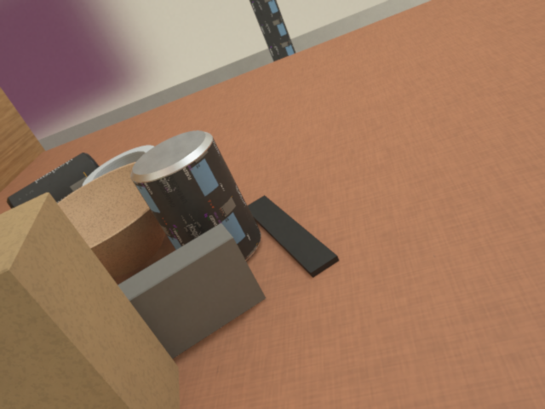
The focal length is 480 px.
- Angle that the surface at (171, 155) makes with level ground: 0 degrees
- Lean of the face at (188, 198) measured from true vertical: 0 degrees
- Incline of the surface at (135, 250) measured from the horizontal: 50 degrees
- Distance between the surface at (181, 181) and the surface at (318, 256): 12.1 cm
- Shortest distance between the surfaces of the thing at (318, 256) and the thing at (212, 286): 3.8 cm
